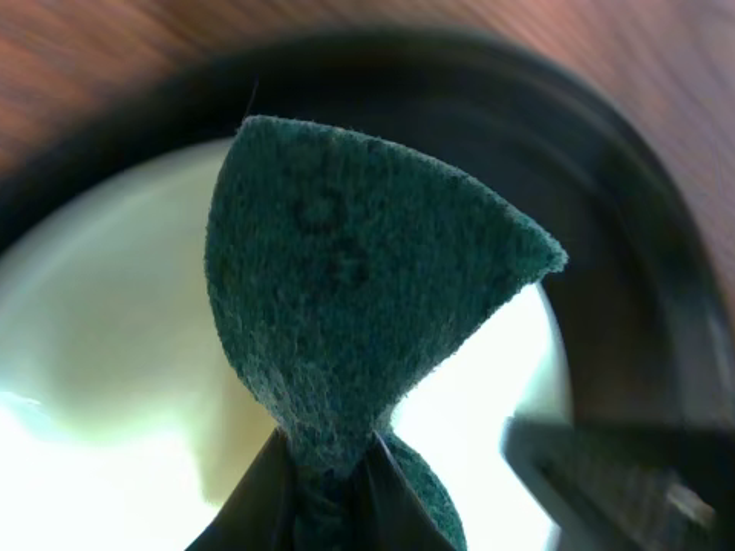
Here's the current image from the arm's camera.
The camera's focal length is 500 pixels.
depth of point (607, 440) 6.1 in
Estimate the depth separation of point (677, 288) relative to point (460, 389). 3.1 in
Is point (32, 357) at a shallower depth than point (590, 306)? Return a boolean. true
Need the farther of point (285, 459) and point (161, 118) from the camera. point (161, 118)
